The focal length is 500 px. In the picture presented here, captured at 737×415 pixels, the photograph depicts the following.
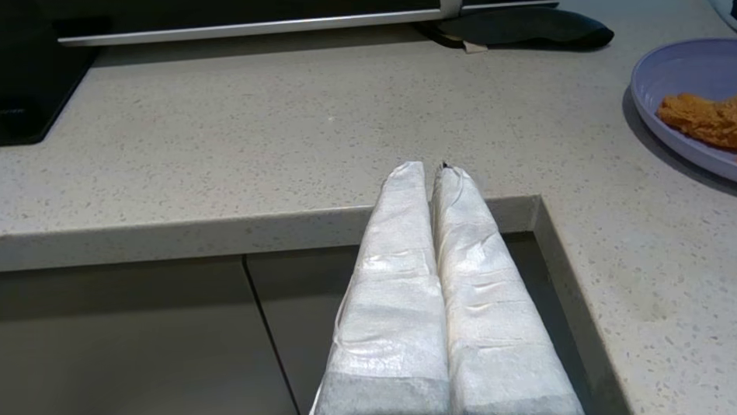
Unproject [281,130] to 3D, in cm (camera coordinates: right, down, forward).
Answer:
(-7.2, -6.4, 41.6)

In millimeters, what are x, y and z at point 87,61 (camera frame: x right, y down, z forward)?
(-286, -149, 511)

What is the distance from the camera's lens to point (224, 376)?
1.710 feet

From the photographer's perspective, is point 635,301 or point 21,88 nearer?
point 635,301

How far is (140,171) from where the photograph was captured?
0.40 metres

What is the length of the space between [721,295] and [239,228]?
30.7cm

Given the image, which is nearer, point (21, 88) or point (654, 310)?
point (654, 310)

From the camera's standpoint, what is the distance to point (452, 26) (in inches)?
19.35

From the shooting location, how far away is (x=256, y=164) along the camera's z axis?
0.39 metres

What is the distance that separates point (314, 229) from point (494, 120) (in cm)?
17.2

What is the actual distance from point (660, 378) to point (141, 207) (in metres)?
0.35

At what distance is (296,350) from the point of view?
498 mm

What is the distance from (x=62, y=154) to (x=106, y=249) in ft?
0.37

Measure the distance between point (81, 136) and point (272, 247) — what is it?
211 mm

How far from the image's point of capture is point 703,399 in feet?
0.81

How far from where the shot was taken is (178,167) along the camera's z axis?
1.292 ft

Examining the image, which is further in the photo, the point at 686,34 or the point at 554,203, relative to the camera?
the point at 686,34

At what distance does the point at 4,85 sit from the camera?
1.618 ft

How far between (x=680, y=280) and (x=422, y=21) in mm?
343

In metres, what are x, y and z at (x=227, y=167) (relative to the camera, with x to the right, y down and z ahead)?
(-0.109, -0.031, 0.389)

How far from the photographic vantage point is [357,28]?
20.78 inches
